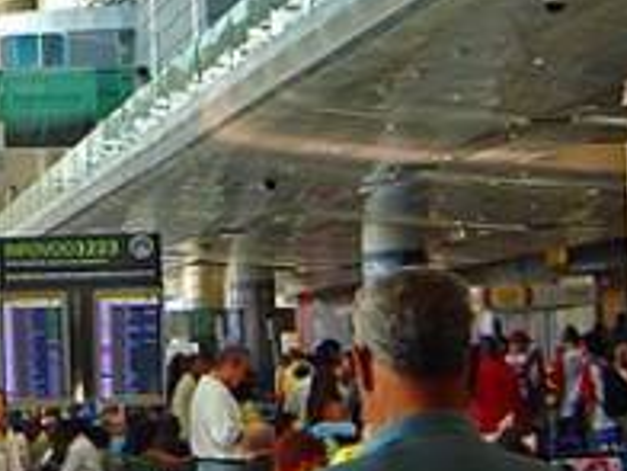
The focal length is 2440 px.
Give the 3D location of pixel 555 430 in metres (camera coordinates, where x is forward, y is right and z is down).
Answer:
(20.32, 1.99, 1.61)

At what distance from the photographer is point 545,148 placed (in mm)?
33409

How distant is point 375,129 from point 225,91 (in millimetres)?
2068

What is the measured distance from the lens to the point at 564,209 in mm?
43463

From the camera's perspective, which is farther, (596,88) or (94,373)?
(596,88)

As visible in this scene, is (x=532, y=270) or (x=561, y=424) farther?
(x=532, y=270)

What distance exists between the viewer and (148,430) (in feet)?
65.5

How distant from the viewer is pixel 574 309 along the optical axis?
51.2 metres

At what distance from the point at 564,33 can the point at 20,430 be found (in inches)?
252

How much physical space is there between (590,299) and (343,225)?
17.4 feet

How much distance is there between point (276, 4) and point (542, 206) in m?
16.1

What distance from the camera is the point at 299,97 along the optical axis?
28045 millimetres

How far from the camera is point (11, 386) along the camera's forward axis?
2067 centimetres

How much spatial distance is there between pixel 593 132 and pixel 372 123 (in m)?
2.99

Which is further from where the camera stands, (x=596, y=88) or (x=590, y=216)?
(x=590, y=216)

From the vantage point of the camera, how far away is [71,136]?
6060cm

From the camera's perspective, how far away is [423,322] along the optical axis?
362 centimetres

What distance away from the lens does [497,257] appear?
58.2 metres

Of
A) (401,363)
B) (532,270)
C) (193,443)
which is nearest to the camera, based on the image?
(401,363)

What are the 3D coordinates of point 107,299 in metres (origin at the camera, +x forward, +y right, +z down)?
(20.97, -1.77, 0.55)

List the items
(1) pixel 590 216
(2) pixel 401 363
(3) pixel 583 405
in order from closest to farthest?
(2) pixel 401 363 < (3) pixel 583 405 < (1) pixel 590 216

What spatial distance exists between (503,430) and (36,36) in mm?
52857

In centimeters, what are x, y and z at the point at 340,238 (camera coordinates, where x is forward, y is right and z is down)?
(5494, 61, 7)
